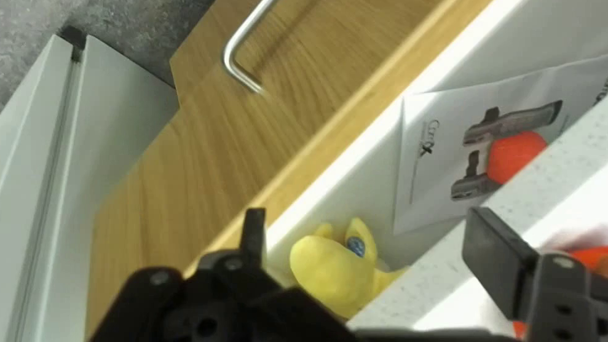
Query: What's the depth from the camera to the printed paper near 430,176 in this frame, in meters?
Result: 0.403
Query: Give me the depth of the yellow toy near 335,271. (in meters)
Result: 0.386
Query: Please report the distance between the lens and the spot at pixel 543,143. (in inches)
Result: 16.3
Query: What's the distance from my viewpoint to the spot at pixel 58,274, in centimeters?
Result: 40.1
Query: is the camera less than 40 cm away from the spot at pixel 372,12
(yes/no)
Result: yes
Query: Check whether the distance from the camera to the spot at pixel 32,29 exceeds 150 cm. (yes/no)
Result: no
